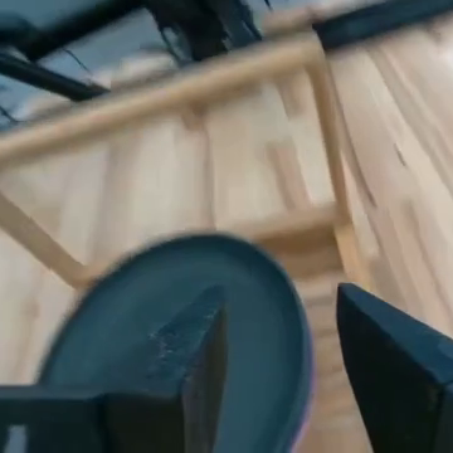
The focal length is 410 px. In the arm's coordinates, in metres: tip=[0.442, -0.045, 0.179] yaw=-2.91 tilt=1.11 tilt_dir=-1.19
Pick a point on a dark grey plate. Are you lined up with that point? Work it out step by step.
Dark grey plate: at (139, 313)
Going straight down, the gripper lands: below the image
Error right in the image: about -0.137 m
Error up in the image: about 0.092 m
Image right, in the arm's axes = (cos(yaw), sin(yaw)) = (cos(-2.91), sin(-2.91)) = (-0.973, -0.230)
Image up, in the arm's axes = (-sin(yaw), cos(yaw)) = (0.230, -0.973)
Move = error right * image right + error up * image up = -0.137 * (-0.973, -0.230) + 0.092 * (0.230, -0.973) = (0.154, -0.058) m
Goal = tip + move = (0.442, -0.045) + (0.154, -0.058) = (0.596, -0.103) m
Distance to move = sqrt(0.154^2 + (-0.058)^2) = 0.165 m
Lined up (within 0.02 m)? 0.165 >= 0.02, so no
